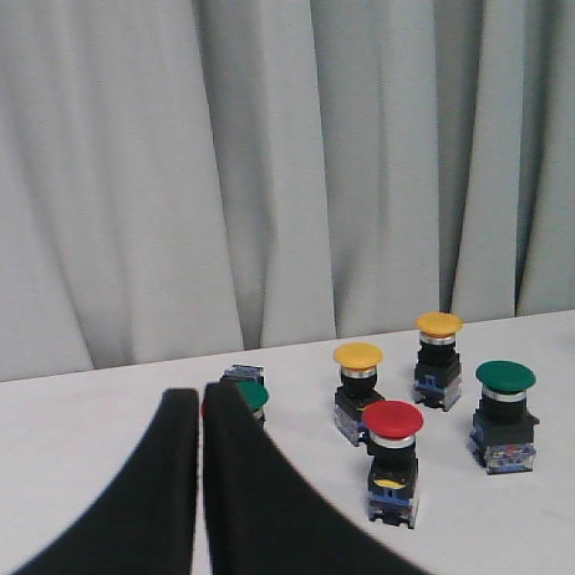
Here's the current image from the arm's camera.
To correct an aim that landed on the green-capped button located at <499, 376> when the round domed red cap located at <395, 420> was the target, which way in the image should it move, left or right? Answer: left
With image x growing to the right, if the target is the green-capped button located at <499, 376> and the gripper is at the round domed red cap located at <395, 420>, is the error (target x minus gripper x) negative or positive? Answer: positive
